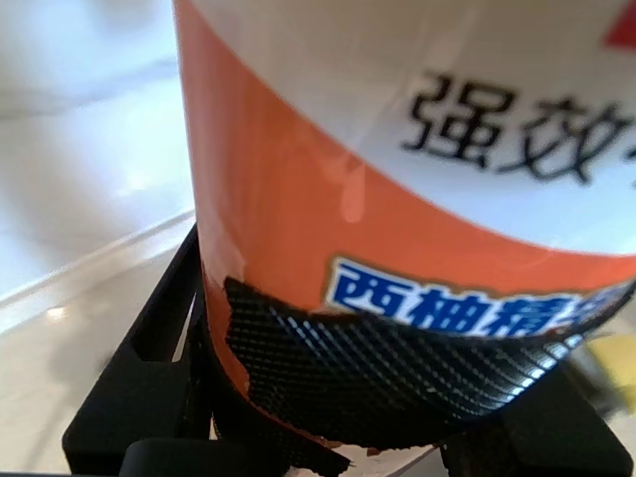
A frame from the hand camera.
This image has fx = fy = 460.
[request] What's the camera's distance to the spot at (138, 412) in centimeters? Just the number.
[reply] 7.3
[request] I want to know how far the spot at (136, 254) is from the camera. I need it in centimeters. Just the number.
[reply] 60.4
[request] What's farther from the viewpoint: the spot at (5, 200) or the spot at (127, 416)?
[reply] spot at (5, 200)
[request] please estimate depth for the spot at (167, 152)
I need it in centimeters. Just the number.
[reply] 51.6
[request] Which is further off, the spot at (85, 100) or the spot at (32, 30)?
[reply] spot at (85, 100)
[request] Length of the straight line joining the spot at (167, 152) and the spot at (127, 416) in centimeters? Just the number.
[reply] 48.3
